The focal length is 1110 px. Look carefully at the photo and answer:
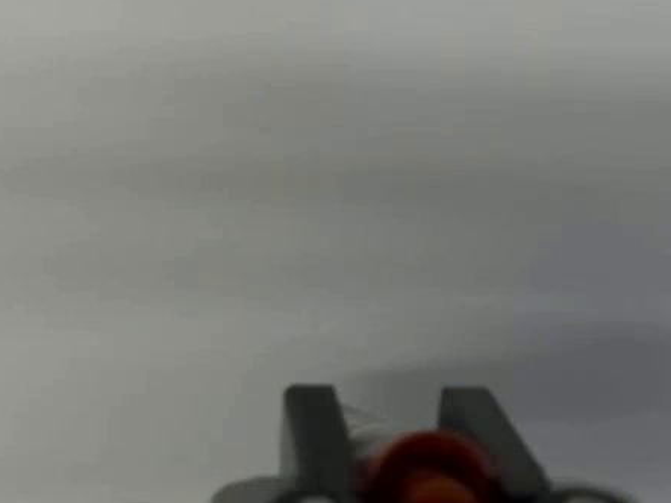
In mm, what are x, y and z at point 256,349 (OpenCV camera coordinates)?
(-21, 25, 286)

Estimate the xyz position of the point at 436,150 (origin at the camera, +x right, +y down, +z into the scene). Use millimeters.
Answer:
(23, -24, 274)

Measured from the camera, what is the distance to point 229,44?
25.4 cm

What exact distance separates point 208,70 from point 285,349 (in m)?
0.076

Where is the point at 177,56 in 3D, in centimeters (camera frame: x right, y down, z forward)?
(-3.6, -4.4, 25.3)

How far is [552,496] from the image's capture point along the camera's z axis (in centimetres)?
13.4

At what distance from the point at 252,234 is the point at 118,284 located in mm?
35

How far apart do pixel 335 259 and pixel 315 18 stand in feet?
0.195

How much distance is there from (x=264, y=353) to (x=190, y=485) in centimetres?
4.4

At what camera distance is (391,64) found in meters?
0.264

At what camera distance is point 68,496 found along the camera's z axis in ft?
0.960

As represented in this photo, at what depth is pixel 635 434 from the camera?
0.318 m

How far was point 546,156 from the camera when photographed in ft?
0.918

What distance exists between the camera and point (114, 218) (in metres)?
0.265

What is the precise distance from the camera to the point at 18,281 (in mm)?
266

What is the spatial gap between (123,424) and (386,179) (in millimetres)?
93

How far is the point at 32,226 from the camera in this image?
26.1 centimetres

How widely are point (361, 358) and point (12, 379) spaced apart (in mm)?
91
